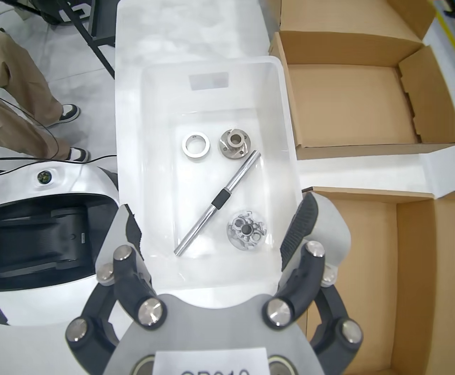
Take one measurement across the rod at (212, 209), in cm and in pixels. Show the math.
Actual size ≈ 22.9 cm
Endpoints: (176, 255), (258, 151)
Size in the image = √((258 − 176)² + (255 − 151)²) = 132 px
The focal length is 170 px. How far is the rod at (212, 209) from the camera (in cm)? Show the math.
Distance from the camera = focal length × actual size ÷ size in the image = 170 × 22.9 ÷ 132 = 29.5 cm
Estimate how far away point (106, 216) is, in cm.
67.8
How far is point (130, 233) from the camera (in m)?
0.093
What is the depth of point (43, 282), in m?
0.517
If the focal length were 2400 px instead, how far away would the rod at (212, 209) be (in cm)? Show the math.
Distance from the camera = focal length × actual size ÷ size in the image = 2400 × 22.9 ÷ 132 = 416.4 cm
